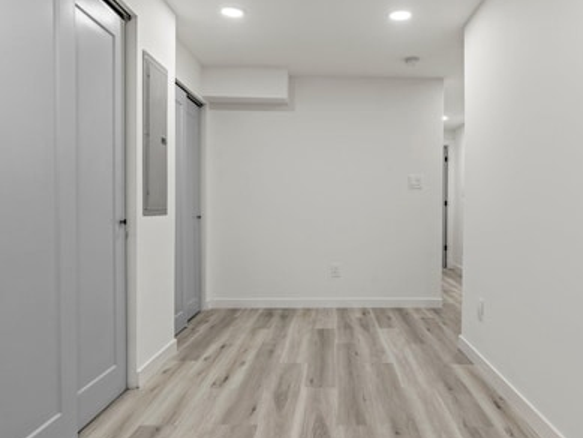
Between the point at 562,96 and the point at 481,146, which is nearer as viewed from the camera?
the point at 562,96

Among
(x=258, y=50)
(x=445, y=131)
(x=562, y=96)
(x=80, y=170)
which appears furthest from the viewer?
(x=445, y=131)

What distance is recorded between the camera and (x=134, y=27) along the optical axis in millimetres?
2527

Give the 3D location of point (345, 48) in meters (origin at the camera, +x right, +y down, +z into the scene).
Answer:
(0.50, -1.52, 3.63)

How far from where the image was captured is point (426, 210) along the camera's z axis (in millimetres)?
4393

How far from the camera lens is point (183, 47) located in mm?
3736

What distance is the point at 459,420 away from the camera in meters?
2.00

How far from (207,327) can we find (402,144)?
2.73 m

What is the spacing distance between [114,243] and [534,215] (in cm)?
220

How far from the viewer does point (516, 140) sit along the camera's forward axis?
2123 millimetres

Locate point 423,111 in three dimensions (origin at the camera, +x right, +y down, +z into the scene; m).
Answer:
(1.47, -1.18, 4.38)

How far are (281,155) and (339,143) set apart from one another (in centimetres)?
65

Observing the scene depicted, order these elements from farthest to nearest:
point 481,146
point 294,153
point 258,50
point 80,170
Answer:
point 294,153 → point 258,50 → point 481,146 → point 80,170

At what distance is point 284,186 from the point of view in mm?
4543

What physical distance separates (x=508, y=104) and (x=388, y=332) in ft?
7.05

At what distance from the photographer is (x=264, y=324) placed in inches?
155

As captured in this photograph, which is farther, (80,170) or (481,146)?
(481,146)

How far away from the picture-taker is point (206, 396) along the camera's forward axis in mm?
2408

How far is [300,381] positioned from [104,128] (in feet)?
5.96

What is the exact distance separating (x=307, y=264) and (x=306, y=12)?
254 centimetres

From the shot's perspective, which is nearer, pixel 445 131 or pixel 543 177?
pixel 543 177

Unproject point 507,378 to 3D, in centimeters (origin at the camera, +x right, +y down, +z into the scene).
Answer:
(123, 90, 222)

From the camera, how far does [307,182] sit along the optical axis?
4521mm
